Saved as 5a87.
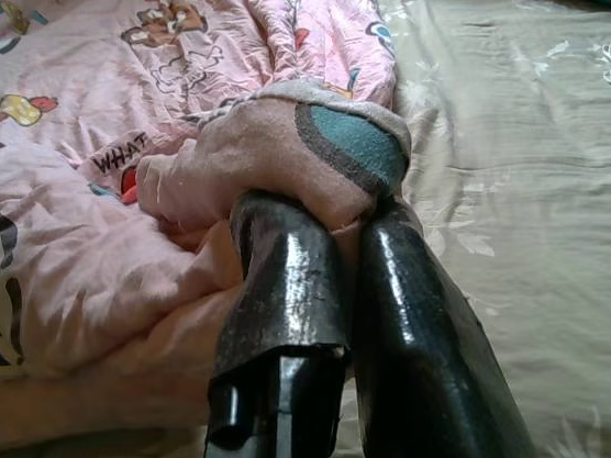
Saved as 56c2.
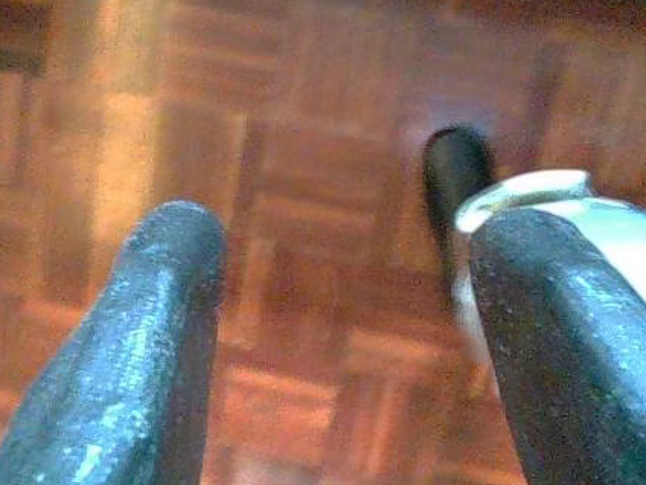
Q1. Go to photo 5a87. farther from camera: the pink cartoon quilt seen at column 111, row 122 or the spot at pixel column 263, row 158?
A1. Of the pink cartoon quilt seen at column 111, row 122 and the spot at pixel column 263, row 158, the one with the larger depth is the pink cartoon quilt seen at column 111, row 122.

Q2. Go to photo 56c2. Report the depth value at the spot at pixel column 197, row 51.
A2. Along the camera's viewing axis, the spot at pixel column 197, row 51 is 24.7 inches out.

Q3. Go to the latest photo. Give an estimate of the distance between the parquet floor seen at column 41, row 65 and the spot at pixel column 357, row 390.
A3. The Euclidean distance from the parquet floor seen at column 41, row 65 to the spot at pixel column 357, row 390 measures 19.6 inches.

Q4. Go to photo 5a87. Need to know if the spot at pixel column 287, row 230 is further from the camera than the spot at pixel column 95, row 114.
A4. nope

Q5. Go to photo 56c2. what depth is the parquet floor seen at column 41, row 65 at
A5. The picture puts the parquet floor seen at column 41, row 65 at a depth of 25.2 inches.

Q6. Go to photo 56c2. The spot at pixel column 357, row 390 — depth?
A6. Judging by eye, the spot at pixel column 357, row 390 is 28.0 inches from the camera.

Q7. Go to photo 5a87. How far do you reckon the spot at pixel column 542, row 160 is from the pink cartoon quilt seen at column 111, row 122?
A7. The straight-line distance between the spot at pixel column 542, row 160 and the pink cartoon quilt seen at column 111, row 122 is 23.8 inches.

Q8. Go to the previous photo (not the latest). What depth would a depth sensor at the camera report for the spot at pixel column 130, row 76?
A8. The spot at pixel column 130, row 76 has a depth from the camera of 29.1 inches.

